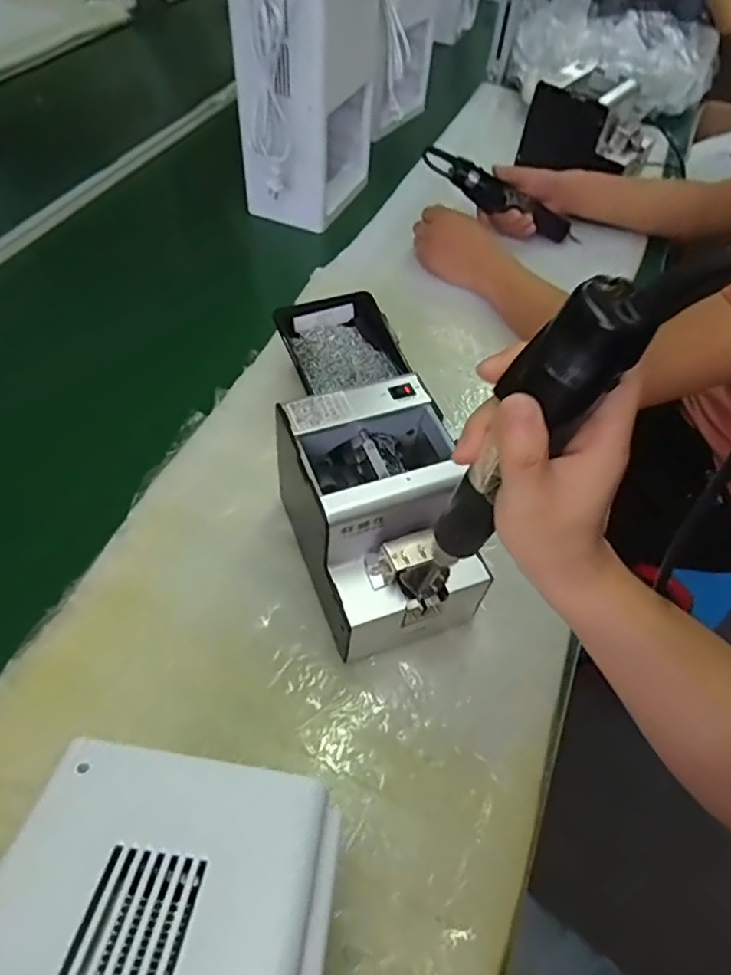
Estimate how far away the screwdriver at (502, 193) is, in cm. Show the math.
Edges: (422, 154), (565, 239)
True size across the line of sight ~ 24.6 cm
Size in the image = sqrt((565 - 422)**2 + (239 - 154)**2) = 166 px
Focal length ~ 600 px
Distance = focal length * true size / size in the image = 600 * 24.6 / 166 = 88.9 cm
